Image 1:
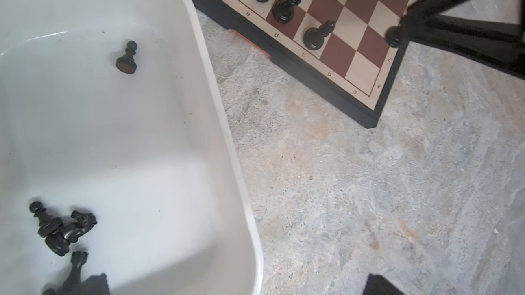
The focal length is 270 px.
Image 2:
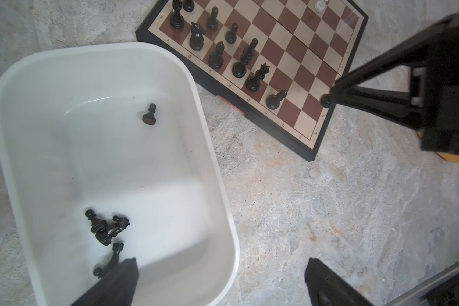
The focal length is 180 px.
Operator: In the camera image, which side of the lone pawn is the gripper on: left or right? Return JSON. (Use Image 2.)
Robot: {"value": "right"}
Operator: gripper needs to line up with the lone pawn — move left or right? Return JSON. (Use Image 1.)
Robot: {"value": "left"}
